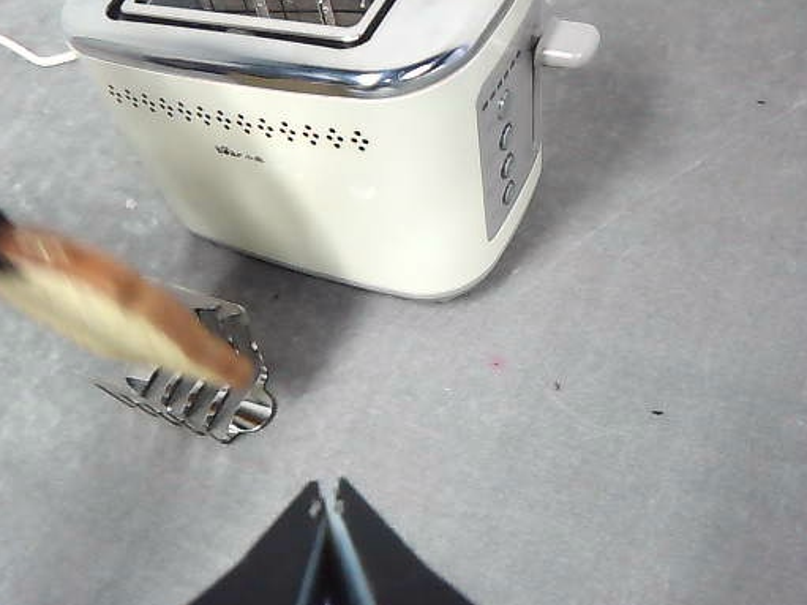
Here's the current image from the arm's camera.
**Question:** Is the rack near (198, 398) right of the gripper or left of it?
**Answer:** left

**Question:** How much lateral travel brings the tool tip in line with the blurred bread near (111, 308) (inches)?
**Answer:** left by 3.9 in

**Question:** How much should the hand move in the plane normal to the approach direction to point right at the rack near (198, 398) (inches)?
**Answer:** left by 3.4 in and down by 4.8 in

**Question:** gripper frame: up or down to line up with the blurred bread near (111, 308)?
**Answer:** down

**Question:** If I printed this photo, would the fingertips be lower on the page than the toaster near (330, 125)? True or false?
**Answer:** true

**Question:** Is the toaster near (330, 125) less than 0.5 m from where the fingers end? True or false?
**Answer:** true

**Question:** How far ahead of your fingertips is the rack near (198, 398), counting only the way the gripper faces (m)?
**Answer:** approximately 0.327 m

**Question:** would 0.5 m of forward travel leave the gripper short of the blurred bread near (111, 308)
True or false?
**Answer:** false

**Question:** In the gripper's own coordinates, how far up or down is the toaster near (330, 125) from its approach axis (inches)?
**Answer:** up by 2.1 in

